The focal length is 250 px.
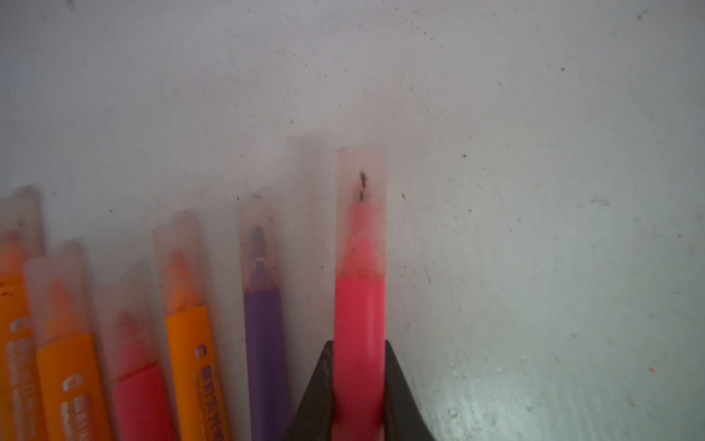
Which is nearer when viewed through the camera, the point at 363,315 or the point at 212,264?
the point at 363,315

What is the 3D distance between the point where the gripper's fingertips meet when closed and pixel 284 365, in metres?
0.033

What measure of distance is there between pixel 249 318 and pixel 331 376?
0.051m

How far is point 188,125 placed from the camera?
0.130 metres

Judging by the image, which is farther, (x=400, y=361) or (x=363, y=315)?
(x=400, y=361)

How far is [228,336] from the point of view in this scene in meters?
0.111

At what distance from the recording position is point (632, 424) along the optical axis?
0.098 m

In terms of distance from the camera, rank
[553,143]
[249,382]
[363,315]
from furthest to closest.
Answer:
1. [553,143]
2. [249,382]
3. [363,315]

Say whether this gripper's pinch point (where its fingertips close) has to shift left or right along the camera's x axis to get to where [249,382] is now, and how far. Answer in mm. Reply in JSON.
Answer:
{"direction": "left", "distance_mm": 42}

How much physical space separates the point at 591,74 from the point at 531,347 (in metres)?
0.131

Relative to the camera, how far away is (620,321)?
0.342 ft

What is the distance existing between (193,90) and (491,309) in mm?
181

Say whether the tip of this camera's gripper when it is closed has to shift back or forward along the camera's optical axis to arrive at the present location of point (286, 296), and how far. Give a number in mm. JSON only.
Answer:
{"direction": "forward", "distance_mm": 19}

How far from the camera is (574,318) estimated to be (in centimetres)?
10.5

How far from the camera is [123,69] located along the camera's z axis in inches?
5.44

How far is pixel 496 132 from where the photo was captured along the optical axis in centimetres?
12.2

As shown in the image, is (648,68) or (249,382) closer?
(249,382)

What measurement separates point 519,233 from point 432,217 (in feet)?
0.128

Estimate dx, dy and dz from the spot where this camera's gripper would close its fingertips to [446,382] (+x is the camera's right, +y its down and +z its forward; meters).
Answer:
(0.039, 0.014, 0.009)

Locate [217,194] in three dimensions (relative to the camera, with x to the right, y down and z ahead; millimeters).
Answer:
(-68, -10, 122)

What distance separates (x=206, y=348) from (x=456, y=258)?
114 millimetres

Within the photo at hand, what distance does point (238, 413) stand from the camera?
4.14 inches

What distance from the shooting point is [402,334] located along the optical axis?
4.21 inches

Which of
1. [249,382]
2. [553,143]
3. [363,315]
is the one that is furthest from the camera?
[553,143]

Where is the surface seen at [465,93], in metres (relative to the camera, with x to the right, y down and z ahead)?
(0.057, -0.059, 0.127)

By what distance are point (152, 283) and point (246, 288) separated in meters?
0.050

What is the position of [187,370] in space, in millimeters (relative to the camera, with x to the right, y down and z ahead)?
(-66, 57, 97)
